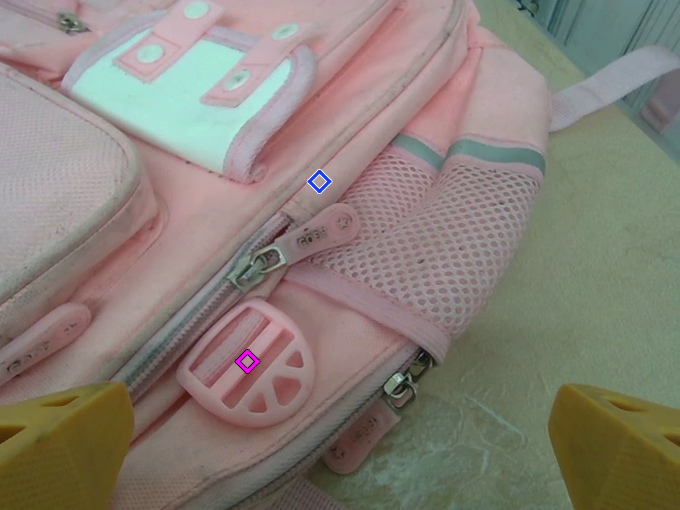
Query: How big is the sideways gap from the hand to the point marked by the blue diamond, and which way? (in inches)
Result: 0.4 to the left
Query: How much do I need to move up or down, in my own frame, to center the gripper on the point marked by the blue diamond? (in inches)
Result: 1.2 up
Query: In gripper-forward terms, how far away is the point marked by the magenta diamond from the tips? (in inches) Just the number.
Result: 0.9
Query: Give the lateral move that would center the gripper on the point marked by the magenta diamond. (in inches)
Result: 1.1 to the left
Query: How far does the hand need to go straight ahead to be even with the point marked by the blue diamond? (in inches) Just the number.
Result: 3.2
